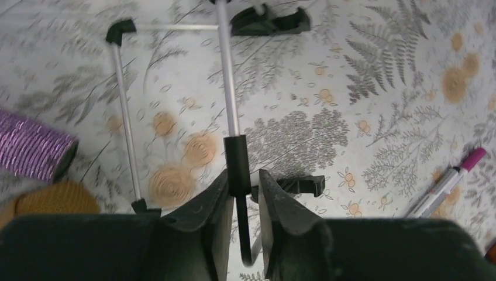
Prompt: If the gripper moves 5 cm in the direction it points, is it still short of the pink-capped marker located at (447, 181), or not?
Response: yes

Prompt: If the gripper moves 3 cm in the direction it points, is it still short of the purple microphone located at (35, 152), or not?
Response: no

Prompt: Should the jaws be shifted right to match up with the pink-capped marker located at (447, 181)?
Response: yes

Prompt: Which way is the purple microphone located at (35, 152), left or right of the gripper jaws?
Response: left

